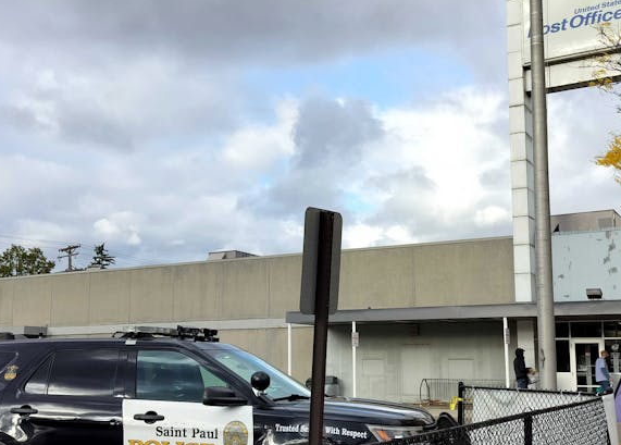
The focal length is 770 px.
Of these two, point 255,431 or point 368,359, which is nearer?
point 255,431

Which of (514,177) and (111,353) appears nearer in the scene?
(111,353)

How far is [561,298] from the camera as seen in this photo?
23.9 metres

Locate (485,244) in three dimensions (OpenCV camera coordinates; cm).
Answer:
(620, 77, 2694)

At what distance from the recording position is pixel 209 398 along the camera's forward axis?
6.19 metres

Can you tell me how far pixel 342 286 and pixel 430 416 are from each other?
23.1 m

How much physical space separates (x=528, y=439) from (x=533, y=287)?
20149 mm

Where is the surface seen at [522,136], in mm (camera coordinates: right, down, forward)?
(6718, -2719, 24207)

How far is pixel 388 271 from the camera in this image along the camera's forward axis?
94.6ft

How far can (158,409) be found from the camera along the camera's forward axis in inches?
259

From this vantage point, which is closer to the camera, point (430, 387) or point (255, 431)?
point (255, 431)

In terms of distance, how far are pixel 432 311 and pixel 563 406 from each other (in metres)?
19.4

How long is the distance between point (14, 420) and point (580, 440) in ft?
16.5

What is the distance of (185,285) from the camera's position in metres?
34.3

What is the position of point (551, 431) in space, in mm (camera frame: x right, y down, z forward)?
(2155, 1863, 6670)

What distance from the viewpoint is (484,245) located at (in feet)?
88.5

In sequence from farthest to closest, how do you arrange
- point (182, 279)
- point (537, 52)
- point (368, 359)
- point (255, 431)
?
1. point (182, 279)
2. point (368, 359)
3. point (537, 52)
4. point (255, 431)

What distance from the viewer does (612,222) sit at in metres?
28.0

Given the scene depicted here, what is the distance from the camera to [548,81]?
24351 mm

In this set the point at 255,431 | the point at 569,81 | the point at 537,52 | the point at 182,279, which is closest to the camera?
the point at 255,431

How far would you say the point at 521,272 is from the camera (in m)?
24.2

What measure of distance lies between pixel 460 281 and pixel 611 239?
18.9 feet

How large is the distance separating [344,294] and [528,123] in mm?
9752
